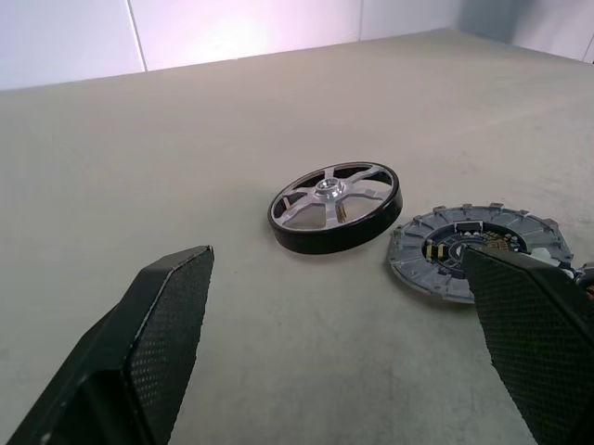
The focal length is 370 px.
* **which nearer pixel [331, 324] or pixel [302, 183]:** pixel [331, 324]
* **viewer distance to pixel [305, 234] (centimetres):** 20
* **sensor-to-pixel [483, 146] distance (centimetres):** 33
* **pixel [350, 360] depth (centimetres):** 16
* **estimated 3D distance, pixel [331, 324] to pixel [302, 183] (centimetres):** 10
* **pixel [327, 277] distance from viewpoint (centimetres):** 21
